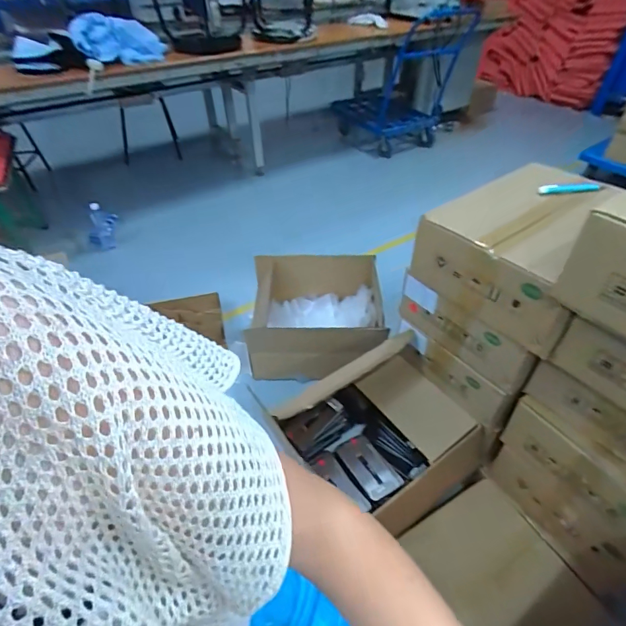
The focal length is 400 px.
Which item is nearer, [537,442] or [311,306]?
[537,442]

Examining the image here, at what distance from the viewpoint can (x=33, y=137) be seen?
6.142ft

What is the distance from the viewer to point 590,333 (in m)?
0.599

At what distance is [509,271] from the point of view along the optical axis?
26.56 inches

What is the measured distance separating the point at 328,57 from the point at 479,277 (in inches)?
79.05

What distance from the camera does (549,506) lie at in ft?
2.691

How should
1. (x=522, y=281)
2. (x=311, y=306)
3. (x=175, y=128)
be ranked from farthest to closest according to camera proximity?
(x=175, y=128)
(x=311, y=306)
(x=522, y=281)

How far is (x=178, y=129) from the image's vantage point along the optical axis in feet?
8.098

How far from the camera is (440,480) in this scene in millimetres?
869

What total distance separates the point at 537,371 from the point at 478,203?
1.144 feet

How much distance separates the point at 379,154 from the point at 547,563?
2375 mm

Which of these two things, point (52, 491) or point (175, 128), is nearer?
point (52, 491)

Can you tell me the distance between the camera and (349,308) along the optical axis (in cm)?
129.7

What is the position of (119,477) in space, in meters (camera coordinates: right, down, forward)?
(-0.068, 0.058, 0.140)

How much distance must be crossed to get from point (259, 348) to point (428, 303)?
0.552 meters

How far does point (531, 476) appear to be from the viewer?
0.840m

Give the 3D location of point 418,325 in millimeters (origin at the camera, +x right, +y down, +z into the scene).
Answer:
(253, 31, 954)

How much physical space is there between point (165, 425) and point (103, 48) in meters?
1.765

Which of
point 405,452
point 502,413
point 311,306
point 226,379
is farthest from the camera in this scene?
point 311,306

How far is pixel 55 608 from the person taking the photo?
0.129 metres

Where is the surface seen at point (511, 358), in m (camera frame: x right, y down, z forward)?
(0.371, 0.086, 0.743)

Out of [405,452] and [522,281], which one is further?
[405,452]

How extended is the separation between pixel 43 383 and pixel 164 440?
0.049 m
